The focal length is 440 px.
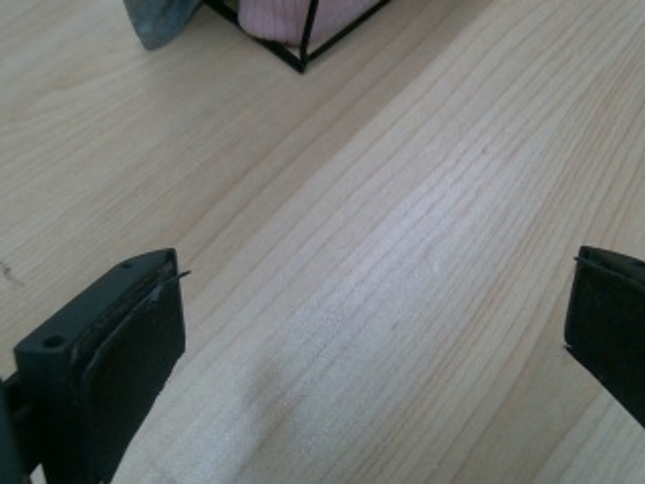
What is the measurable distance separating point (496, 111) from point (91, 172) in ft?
0.559

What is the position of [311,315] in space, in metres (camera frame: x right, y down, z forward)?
(-0.004, 0.026, 0.152)

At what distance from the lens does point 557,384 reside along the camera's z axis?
0.137 metres

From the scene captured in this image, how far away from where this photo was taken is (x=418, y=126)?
0.180 m

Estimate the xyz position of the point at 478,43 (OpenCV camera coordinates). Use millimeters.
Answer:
(71, -90, 196)

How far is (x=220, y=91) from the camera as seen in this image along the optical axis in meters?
0.195

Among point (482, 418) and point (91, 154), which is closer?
point (482, 418)

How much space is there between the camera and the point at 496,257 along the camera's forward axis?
0.156m

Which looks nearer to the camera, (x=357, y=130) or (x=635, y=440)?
(x=635, y=440)

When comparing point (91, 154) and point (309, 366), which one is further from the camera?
point (91, 154)

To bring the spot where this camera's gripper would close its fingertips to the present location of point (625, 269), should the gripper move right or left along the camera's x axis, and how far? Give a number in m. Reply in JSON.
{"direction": "right", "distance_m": 0.044}

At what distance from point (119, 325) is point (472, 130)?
15.4cm

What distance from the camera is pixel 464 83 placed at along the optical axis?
7.38 inches

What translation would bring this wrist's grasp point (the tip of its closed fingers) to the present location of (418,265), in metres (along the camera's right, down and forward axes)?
(0.023, 0.001, 0.043)

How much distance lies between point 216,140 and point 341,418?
0.120 m

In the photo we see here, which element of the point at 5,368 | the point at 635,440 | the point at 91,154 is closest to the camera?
the point at 635,440

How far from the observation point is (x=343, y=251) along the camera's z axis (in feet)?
0.527

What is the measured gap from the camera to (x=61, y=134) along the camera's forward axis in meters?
0.191

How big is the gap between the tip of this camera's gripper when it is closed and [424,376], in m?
0.051

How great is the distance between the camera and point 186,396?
0.144m

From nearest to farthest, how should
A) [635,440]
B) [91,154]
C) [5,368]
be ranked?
[635,440], [5,368], [91,154]

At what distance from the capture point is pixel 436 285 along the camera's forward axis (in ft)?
0.502

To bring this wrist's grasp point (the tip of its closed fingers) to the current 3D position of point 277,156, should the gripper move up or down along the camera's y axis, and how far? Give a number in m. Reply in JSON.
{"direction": "up", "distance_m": 0.042}

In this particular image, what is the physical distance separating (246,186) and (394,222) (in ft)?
0.196

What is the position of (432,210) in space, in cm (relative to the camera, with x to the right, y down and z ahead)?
(4.1, -1.2, 16.5)

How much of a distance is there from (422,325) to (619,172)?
0.325ft

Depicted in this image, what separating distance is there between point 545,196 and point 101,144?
182mm
